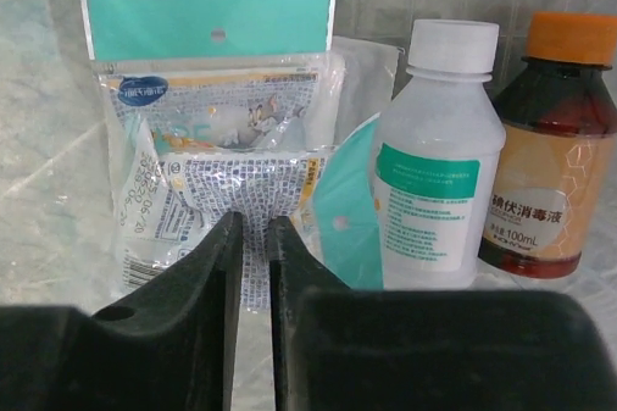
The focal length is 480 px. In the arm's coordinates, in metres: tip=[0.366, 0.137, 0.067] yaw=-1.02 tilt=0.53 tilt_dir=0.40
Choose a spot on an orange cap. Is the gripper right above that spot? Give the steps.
Orange cap: pixel (573, 38)
Going straight down, the gripper lands at: (266, 217)
Gap right in the image ≈ 0.108 m
Gap up in the image ≈ 0.052 m
Image right, in the arm's axes = (cos(yaw), sin(yaw)) = (cos(-1.02), sin(-1.02)) = (0.523, -0.852)
Image up, in the arm's axes = (-sin(yaw), cos(yaw)) = (0.852, 0.523)
Move = gap right * image right + gap up * image up = 0.108 * (0.523, -0.852) + 0.052 * (0.852, 0.523) = (0.101, -0.065) m
Target = tip + move = (0.366, 0.137) + (0.101, -0.065) = (0.467, 0.072) m
Distance to move = sqrt(0.101^2 + (-0.065)^2) = 0.120 m
Lined up (within 0.02 m)? 0.120 >= 0.02, so no
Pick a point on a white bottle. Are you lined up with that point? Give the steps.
White bottle: pixel (438, 167)
Going straight down, the gripper lands at: (266, 217)
Gap right in the image ≈ 0.060 m
Gap up in the image ≈ 0.010 m
Image right, in the arm's axes = (cos(yaw), sin(yaw)) = (cos(-1.02), sin(-1.02)) = (0.523, -0.852)
Image up, in the arm's axes = (-sin(yaw), cos(yaw)) = (0.852, 0.523)
Move = gap right * image right + gap up * image up = 0.060 * (0.523, -0.852) + 0.010 * (0.852, 0.523) = (0.040, -0.046) m
Target = tip + move = (0.366, 0.137) + (0.040, -0.046) = (0.406, 0.091) m
Distance to move = sqrt(0.040^2 + (-0.046)^2) = 0.061 m
Lined up (within 0.02 m)? 0.061 >= 0.02, so no
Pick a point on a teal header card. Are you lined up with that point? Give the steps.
Teal header card: pixel (350, 218)
Going straight down, the gripper lands at: (266, 217)
Gap right in the image ≈ 0.028 m
Gap up in the image ≈ -0.003 m
Image right, in the arm's axes = (cos(yaw), sin(yaw)) = (cos(-1.02), sin(-1.02)) = (0.523, -0.852)
Image up, in the arm's axes = (-sin(yaw), cos(yaw)) = (0.852, 0.523)
Move = gap right * image right + gap up * image up = 0.028 * (0.523, -0.852) + (-0.003) * (0.852, 0.523) = (0.012, -0.025) m
Target = tip + move = (0.366, 0.137) + (0.012, -0.025) = (0.378, 0.112) m
Distance to move = sqrt(0.012^2 + (-0.025)^2) = 0.028 m
Lined up (within 0.02 m)? 0.028 >= 0.02, so no
